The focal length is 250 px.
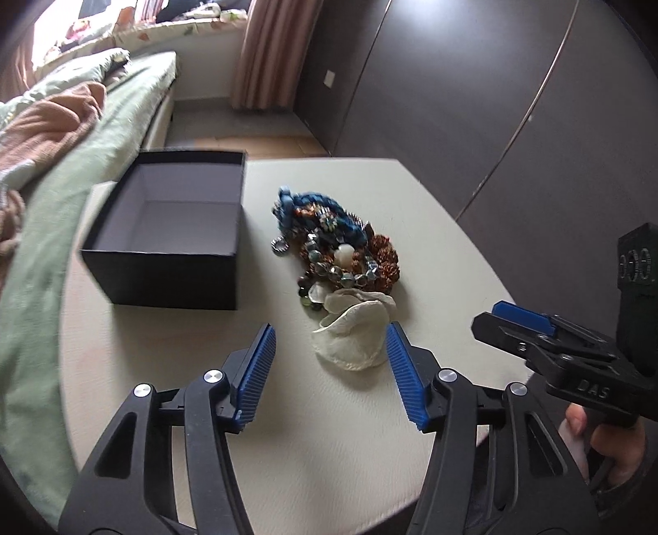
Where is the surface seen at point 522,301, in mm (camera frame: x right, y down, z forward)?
(512, 101, 519)

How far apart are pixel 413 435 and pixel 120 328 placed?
0.22 metres

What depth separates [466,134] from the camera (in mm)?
582

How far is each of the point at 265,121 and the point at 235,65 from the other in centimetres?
45.4

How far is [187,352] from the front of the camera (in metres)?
0.14

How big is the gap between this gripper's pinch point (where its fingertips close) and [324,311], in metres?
0.06

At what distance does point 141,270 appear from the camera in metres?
0.12

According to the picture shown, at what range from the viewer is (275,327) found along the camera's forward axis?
0.17m

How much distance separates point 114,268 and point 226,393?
10.9 cm

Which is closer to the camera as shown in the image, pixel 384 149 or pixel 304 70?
pixel 384 149

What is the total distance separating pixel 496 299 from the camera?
24.5cm

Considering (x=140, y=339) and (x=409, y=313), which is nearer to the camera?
(x=140, y=339)

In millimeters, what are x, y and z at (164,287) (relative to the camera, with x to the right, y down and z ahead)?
(-102, 14, 132)

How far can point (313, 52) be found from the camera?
3.882 ft

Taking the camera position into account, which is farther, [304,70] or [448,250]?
[304,70]

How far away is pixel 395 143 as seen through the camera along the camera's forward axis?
843mm

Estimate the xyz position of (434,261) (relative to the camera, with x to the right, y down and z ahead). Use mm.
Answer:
(114, -3, 257)

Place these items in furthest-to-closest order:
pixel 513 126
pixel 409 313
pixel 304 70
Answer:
pixel 304 70 > pixel 513 126 > pixel 409 313

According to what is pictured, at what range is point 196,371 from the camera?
133mm

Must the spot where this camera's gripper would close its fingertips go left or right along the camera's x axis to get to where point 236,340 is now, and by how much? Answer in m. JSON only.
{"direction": "left", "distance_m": 0.061}

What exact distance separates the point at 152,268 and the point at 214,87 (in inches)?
68.14

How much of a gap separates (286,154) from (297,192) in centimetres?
103.5

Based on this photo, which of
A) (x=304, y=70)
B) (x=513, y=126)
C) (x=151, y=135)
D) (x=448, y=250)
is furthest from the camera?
(x=304, y=70)

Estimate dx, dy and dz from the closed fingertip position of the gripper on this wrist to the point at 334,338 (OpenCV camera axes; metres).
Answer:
(0.004, 0.017, 0.037)

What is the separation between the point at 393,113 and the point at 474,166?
0.40m

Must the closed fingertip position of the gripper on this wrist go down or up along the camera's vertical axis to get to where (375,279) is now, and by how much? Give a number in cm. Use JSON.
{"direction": "up", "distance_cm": 2.3}

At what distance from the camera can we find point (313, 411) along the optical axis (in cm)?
13.9
